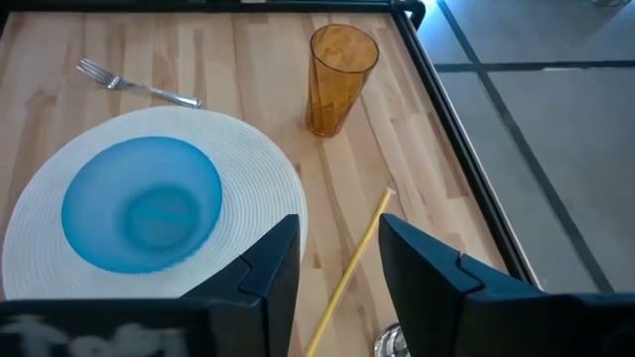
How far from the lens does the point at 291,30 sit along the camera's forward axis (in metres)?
0.638

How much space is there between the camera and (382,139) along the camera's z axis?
0.549 m

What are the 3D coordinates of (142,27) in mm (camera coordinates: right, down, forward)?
(-315, -271, 581)

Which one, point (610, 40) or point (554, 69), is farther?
point (610, 40)

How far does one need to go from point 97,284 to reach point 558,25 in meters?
3.047

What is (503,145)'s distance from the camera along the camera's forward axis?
1.728m

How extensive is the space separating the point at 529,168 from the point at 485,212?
1.457 meters

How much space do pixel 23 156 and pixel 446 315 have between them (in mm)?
572

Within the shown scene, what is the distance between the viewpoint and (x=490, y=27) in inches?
85.84

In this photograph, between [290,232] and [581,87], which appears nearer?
[290,232]

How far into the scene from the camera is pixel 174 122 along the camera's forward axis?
0.501 metres

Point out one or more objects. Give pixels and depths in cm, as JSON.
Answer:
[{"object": "amber cup", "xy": [339, 77], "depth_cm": 40.5}, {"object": "chopstick", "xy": [347, 273], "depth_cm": 43.5}]

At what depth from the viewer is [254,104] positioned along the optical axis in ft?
1.777

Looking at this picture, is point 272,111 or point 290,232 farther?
point 272,111

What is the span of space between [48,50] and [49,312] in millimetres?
682

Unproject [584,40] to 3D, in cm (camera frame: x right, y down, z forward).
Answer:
(191.6, -97.0, 227.8)

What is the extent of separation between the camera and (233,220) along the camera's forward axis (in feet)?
1.462

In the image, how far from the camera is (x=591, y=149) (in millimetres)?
1809
